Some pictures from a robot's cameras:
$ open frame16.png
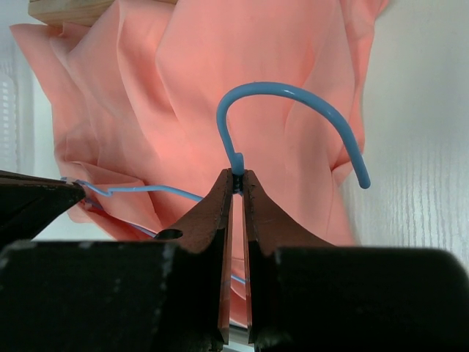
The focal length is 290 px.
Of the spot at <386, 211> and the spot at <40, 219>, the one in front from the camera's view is the spot at <40, 219>.
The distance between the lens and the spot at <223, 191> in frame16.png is 121 mm.
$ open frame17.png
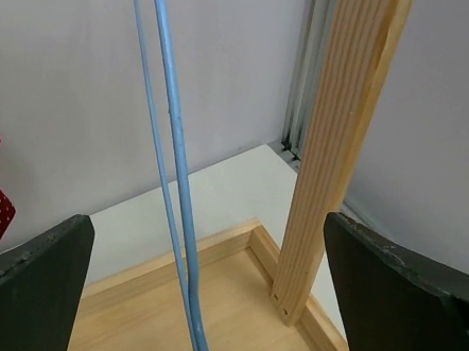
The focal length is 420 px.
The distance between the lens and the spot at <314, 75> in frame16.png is 249 mm.
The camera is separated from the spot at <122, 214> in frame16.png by 331 mm.
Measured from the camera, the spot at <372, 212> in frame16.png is 260 mm away.
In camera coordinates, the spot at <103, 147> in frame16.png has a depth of 362 mm.
